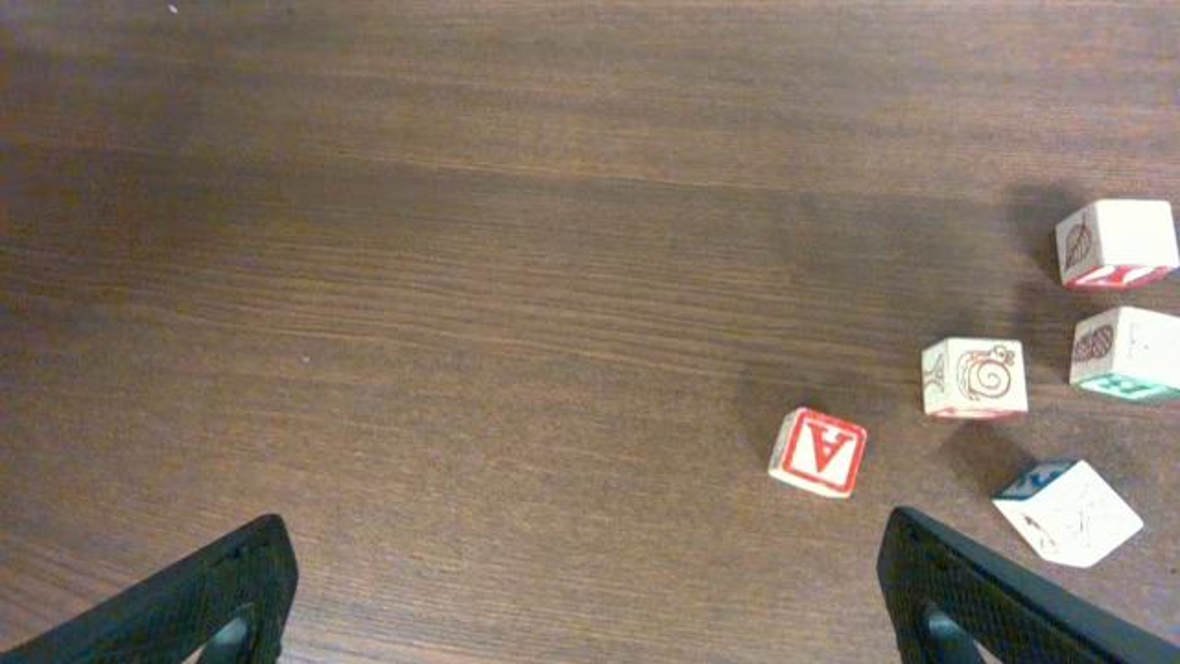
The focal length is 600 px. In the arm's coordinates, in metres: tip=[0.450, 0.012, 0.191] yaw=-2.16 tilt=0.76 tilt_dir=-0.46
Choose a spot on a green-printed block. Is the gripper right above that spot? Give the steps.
Green-printed block: at (1116, 386)
Where the gripper would land: (636, 527)
Gap right in the picture ≈ 0.217 m
Gap up in the picture ≈ 0.063 m
Picture right, in the arm's axes = (cos(yaw), sin(yaw)) = (cos(-2.16), sin(-2.16)) = (-0.556, -0.831)
Picture up, in the arm's axes = (-sin(yaw), cos(yaw)) = (0.831, -0.556)
Move = gap right × picture right + gap up × picture up = 0.217 × (-0.556, -0.831) + 0.063 × (0.831, -0.556) = (-0.068, -0.215) m
Goal = tip + move = (0.450, 0.012) + (-0.068, -0.215) = (0.382, -0.203) m
Length of the move = √((-0.068)² + (-0.215)²) = 0.225 m
Lined up (within 0.02 m)? 0.225 ≥ 0.02, so no
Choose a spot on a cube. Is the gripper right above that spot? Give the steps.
Cube: at (821, 441)
Where the gripper would land: (636, 527)
Gap right in the picture ≈ 0.081 m
Gap up in the picture ≈ 0.037 m
Picture right, in the arm's axes = (cos(yaw), sin(yaw)) = (cos(-2.16), sin(-2.16)) = (-0.556, -0.831)
Picture up, in the arm's axes = (-sin(yaw), cos(yaw)) = (0.831, -0.556)
Move = gap right × picture right + gap up × picture up = 0.081 × (-0.556, -0.831) + 0.037 × (0.831, -0.556) = (-0.014, -0.088) m
Goal = tip + move = (0.450, 0.012) + (-0.014, -0.088) = (0.436, -0.076) m
Length of the move = √((-0.014)² + (-0.088)²) = 0.089 m
Lined up (within 0.02 m)? 0.089 ≥ 0.02, so no
